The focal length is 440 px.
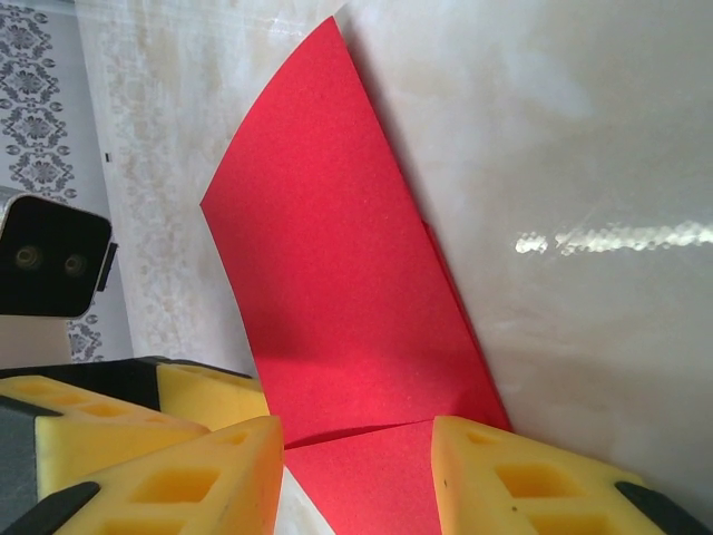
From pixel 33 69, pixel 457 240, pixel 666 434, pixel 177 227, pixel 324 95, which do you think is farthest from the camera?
pixel 33 69

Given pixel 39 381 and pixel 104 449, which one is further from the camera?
pixel 39 381

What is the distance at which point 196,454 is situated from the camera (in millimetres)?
73

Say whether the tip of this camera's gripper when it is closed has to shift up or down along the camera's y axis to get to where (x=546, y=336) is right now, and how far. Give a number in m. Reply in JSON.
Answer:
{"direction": "up", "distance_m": 0.024}

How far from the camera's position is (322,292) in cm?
12.9

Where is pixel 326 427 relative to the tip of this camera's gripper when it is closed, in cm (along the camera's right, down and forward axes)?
(-1.0, 1.2, 4.1)

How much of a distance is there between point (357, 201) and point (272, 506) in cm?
7.2

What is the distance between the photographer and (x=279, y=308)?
0.150m

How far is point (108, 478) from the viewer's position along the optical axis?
65 mm

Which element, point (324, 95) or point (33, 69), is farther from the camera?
point (33, 69)

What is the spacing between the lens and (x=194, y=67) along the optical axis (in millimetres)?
209

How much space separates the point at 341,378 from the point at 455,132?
2.94 inches

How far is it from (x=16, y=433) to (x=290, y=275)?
0.079 metres

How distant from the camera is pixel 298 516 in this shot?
0.602 feet

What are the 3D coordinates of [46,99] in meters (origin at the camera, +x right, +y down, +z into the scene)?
(-0.401, -0.223, 0.560)

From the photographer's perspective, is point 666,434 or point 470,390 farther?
point 470,390

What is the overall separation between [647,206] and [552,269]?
0.70 inches

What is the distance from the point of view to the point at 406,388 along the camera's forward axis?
107mm

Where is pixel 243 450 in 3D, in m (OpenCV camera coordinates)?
(-0.019, 0.030, 0.074)

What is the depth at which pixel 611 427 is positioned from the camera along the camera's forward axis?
0.070m

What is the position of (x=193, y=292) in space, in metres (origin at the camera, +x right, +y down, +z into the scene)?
(-0.101, 0.012, 0.269)

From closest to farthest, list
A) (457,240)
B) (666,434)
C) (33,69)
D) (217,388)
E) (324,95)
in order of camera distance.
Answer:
1. (666,434)
2. (457,240)
3. (324,95)
4. (217,388)
5. (33,69)

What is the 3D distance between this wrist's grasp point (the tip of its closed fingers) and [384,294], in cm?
3.4

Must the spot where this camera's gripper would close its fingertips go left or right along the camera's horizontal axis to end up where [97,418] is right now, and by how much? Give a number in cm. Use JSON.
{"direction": "left", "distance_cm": 6.4}

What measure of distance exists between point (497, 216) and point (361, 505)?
0.315 ft

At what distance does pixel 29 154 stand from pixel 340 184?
61.9cm

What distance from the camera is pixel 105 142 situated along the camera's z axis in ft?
1.617
